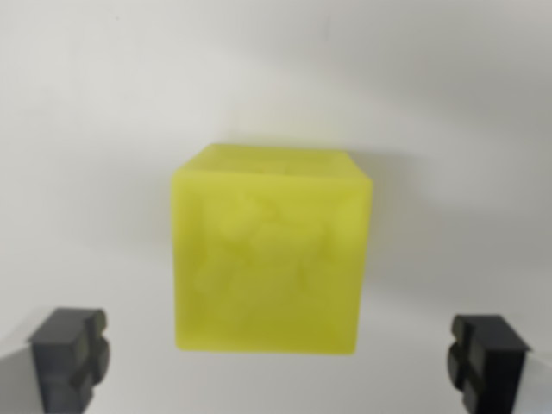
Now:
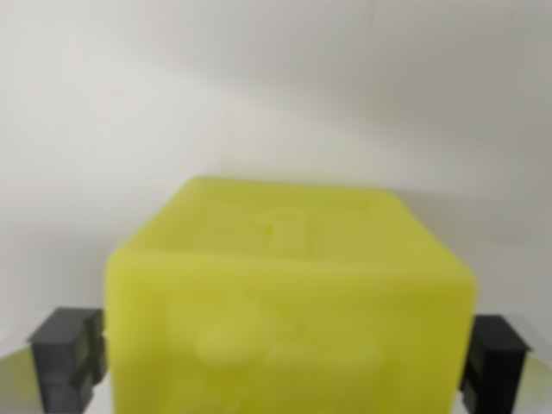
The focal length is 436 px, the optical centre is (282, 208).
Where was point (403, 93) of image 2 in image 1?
[350, 83]
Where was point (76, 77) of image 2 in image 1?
[130, 76]
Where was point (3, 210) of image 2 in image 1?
[77, 168]
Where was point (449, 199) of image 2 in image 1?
[385, 156]
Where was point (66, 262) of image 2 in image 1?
[121, 205]
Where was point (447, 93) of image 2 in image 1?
[379, 83]
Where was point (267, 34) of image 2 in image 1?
[258, 45]
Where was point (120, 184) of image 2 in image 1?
[159, 149]
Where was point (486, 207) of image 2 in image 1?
[410, 162]
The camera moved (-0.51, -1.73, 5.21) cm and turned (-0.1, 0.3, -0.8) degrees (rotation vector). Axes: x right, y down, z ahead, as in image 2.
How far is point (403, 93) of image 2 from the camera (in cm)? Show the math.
In image 1: (350, 83)
Lens distortion: small
With the camera's turn undone = (350, 83) rotated by (0.1, -0.3, 0.8) degrees = (349, 83)
Disparity in x = 349 - 403 = -54 px
Pixels from centre = 349 - 282 = 67 px
Depth = (focal length * move right - pixels from centre * move ahead) / disparity = (436 * (-0.51) - 67 * 5.21) / (-54) = (-222.36 - 349.07) / (-54) = -571.43 / (-54) = 10.6 cm
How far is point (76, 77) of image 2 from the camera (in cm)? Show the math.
In image 1: (130, 76)
Lens distortion: small
With the camera's turn undone = (130, 76) rotated by (0.1, -0.3, 0.8) degrees = (129, 73)
Disparity in x = 129 - 76 = 53 px
Pixels from centre = 129 - 282 = -153 px
Depth = (focal length * move right - pixels from centre * move ahead) / disparity = (436 * (-0.51) - (-153) * 5.21) / 53 = (-222.36 - (-797.13)) / 53 = 574.77 / 53 = 10.8 cm
